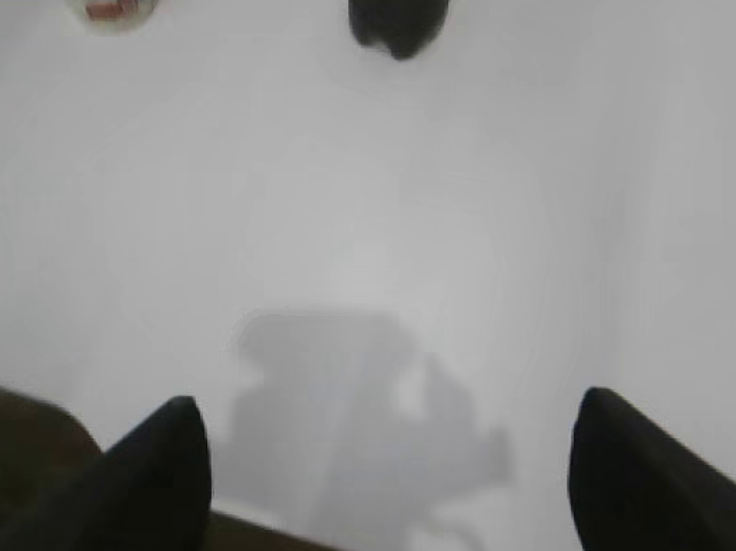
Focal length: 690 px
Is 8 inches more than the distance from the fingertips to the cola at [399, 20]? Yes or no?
No
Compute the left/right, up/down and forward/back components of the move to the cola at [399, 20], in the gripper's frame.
Right 0.4 inches, up 2.2 inches, forward 13.9 inches
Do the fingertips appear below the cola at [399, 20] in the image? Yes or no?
Yes
